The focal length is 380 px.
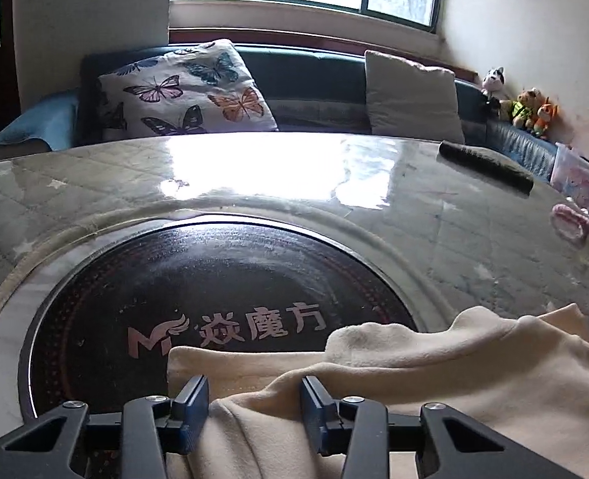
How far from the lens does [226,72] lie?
1.449 m

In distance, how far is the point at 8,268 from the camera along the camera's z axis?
0.703 feet

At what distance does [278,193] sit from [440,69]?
195.6cm

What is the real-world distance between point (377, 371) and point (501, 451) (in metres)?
0.093

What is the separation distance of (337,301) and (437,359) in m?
0.081

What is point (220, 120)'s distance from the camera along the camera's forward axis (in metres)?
1.374

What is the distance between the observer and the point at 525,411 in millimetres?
151

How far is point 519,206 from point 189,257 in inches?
16.62

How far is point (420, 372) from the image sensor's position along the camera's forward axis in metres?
0.163

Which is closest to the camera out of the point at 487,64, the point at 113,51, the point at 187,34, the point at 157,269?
the point at 157,269

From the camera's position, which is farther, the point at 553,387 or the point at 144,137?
the point at 144,137

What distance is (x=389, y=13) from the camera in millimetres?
2497

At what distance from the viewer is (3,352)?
0.158 metres

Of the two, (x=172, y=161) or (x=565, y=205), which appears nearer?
(x=172, y=161)

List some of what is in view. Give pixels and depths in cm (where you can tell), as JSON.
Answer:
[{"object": "small pink scrunchie", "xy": [571, 223], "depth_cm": 43.1}, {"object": "long black remote control", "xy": [484, 167], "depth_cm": 53.2}, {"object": "pink logo", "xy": [156, 334], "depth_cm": 19.2}, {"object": "clear plastic tub", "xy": [580, 177]}, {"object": "folded cream fleece garment", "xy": [429, 391], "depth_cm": 15.9}]

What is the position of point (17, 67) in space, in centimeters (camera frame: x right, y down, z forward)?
(-130.3, -91.3, 133.1)

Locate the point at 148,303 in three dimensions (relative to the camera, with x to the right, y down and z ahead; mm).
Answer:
(-88, 37, 211)

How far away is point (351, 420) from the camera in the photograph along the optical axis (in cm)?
9.8
